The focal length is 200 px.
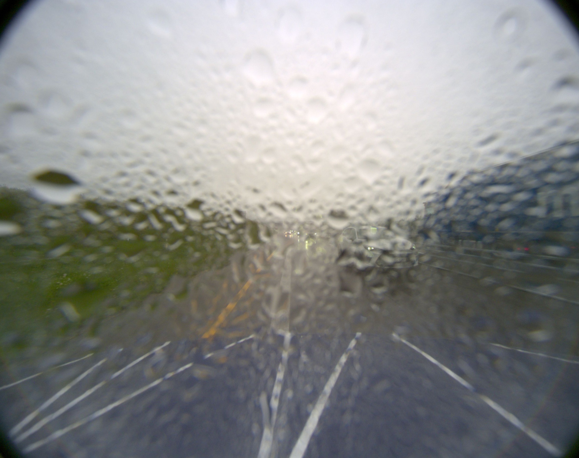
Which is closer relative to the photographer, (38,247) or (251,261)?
(251,261)

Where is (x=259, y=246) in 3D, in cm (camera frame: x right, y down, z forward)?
(-336, 158, 2171)

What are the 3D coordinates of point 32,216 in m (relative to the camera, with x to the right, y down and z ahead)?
(-27.01, -1.54, 21.30)

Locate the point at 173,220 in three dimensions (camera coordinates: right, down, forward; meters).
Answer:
(-20.28, -1.91, 35.10)

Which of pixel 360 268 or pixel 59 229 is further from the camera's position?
pixel 59 229

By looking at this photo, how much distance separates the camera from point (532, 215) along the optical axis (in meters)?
7.27

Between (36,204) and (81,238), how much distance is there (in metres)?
7.12

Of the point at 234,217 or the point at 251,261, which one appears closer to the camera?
the point at 251,261

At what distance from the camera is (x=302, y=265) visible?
882 centimetres

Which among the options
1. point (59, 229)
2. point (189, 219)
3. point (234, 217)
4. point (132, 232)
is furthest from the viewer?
point (234, 217)

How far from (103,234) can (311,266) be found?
2717 cm

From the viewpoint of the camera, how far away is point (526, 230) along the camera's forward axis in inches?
295

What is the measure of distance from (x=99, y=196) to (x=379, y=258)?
37.5 meters

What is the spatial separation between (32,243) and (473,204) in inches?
1340

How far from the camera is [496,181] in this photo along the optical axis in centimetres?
856

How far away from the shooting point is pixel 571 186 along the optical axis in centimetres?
621

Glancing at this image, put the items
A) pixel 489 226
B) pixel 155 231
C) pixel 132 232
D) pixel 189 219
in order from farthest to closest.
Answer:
1. pixel 189 219
2. pixel 155 231
3. pixel 132 232
4. pixel 489 226

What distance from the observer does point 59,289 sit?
6.25 m

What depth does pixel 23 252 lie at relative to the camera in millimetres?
16083

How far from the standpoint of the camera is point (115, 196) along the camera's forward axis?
1159 inches

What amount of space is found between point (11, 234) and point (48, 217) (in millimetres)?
3842

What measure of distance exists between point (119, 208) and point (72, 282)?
27.9 metres

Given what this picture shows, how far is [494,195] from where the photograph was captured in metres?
8.67
